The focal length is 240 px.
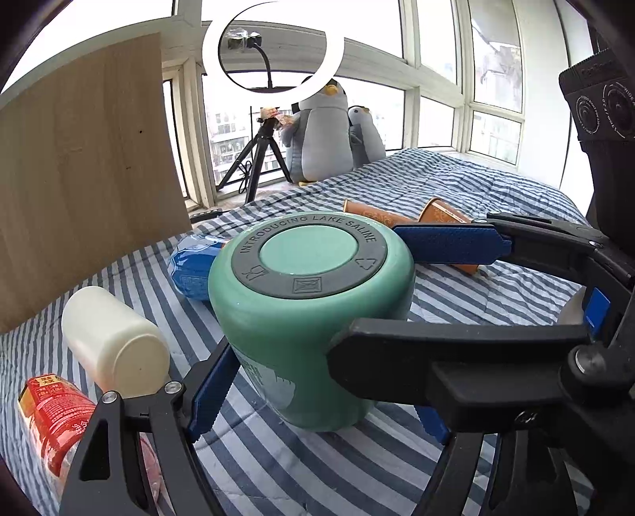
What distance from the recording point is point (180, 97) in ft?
1.096

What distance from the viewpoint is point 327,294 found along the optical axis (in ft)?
0.220

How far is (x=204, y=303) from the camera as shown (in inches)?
9.18

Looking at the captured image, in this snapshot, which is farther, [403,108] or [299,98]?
[403,108]

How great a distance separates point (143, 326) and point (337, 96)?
60.4 cm

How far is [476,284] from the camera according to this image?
0.241 meters

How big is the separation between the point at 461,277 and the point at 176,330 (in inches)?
12.38

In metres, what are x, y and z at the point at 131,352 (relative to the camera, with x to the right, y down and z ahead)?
(-0.125, 0.055, 0.121)

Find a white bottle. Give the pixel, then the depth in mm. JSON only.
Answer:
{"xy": [114, 342], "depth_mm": 112}

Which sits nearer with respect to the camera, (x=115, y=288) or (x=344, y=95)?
(x=115, y=288)

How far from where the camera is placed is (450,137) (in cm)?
127.8

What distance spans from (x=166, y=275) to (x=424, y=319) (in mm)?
307

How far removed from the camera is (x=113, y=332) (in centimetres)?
11.5

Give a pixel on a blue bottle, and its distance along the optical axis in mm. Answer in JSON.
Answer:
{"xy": [190, 266], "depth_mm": 201}

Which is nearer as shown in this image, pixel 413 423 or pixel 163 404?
pixel 163 404

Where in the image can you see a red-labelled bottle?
(52, 412)

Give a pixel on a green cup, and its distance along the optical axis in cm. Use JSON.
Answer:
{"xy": [301, 329], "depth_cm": 6.2}

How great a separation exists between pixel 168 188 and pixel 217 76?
0.764ft

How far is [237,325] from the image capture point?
0.221 ft

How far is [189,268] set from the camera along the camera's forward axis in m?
0.202

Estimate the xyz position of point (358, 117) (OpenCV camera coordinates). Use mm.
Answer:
(119, -449, 607)
